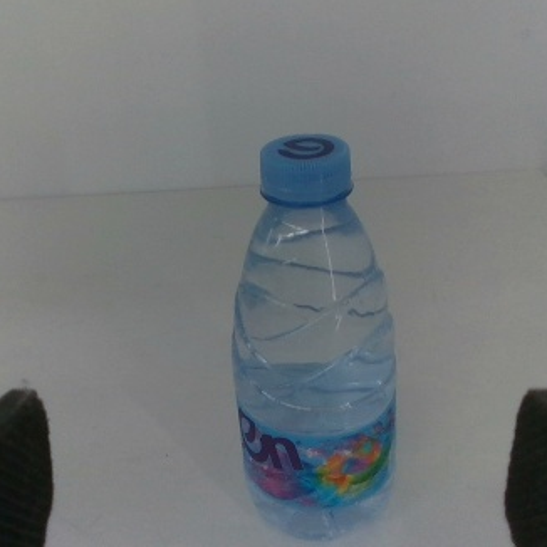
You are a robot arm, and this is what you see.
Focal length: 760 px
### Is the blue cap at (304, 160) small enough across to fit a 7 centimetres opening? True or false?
True

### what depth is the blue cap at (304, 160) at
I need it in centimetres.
25

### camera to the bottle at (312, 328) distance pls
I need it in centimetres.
27

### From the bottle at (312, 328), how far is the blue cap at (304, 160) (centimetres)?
6

